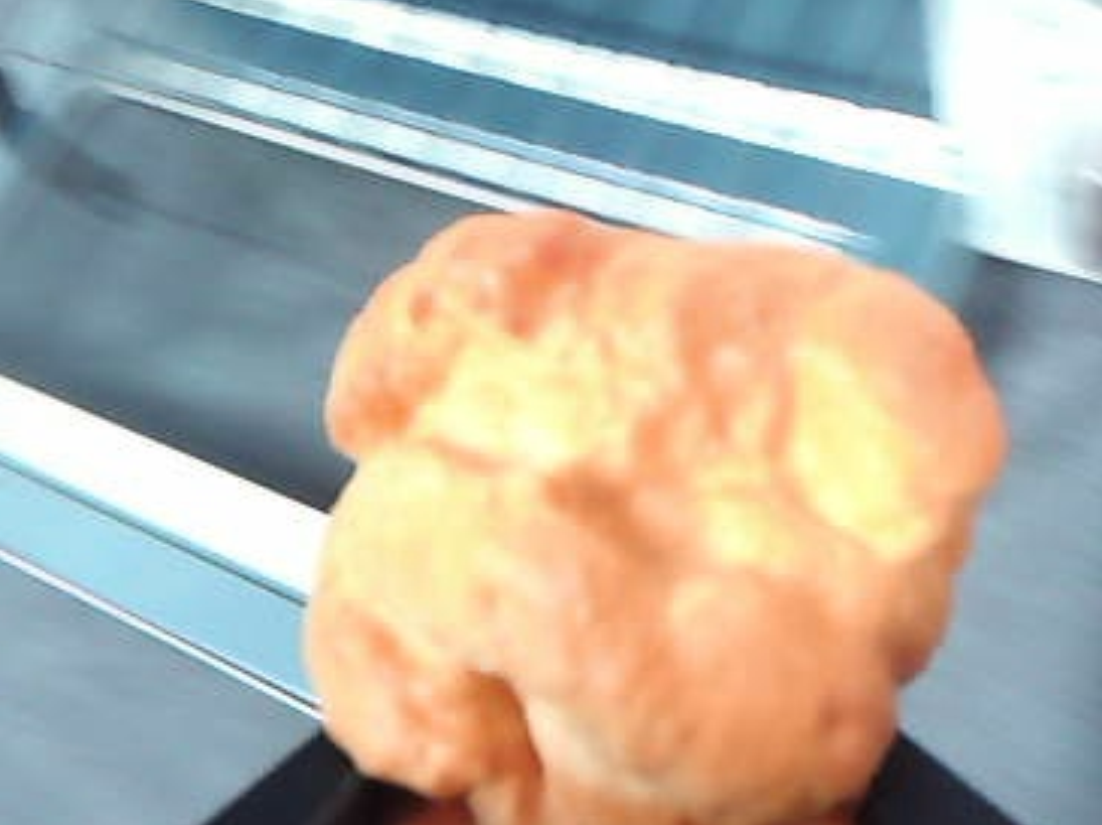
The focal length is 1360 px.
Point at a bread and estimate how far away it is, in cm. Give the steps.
Pixel: (653, 524)
Edge pixels: (308, 658), (895, 710)
Apparent span = √((895 - 308)² + (710 - 658)²) = 589 px
Physical span ≈ 4.2 cm
Depth = focal length × physical span / apparent span = 1360 × 4.2 / 589 = 9.7 cm
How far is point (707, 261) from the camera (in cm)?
10.6
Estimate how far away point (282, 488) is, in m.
0.369
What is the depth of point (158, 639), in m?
0.359
